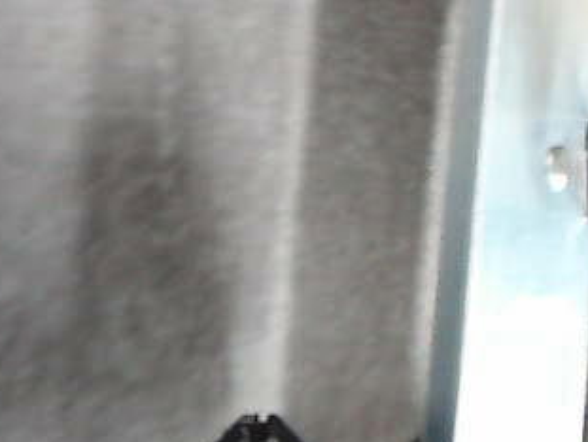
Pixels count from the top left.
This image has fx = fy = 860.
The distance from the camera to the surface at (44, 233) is 12.8cm.
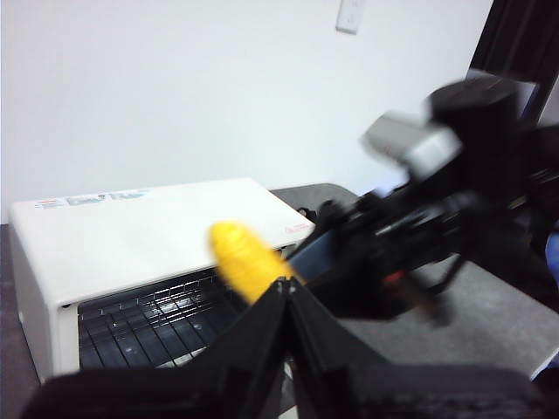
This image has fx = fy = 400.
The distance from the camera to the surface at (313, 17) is 95.7cm.
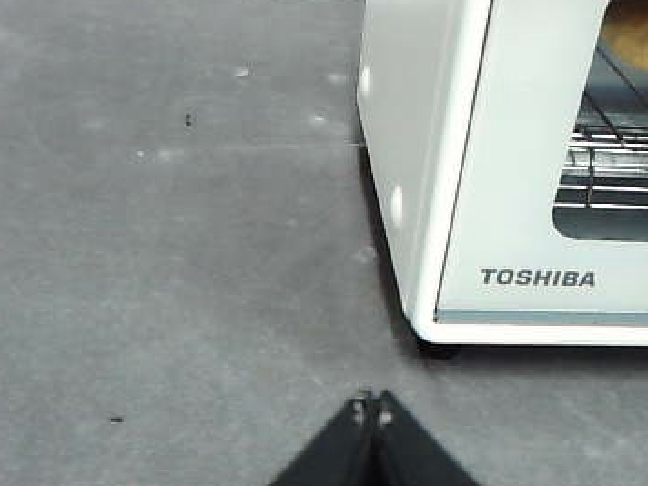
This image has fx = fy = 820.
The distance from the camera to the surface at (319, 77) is 55.1cm.
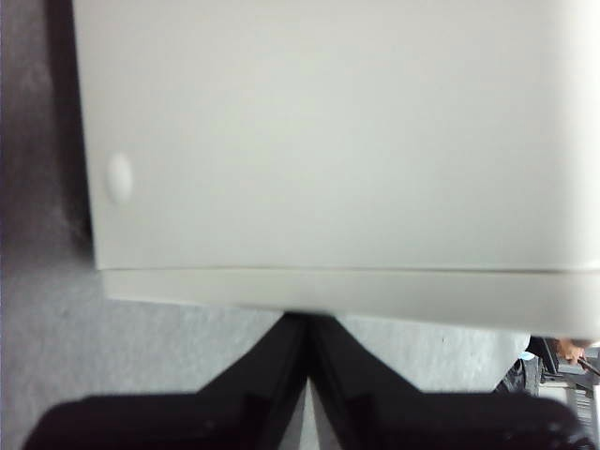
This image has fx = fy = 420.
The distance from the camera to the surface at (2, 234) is 18.1cm.
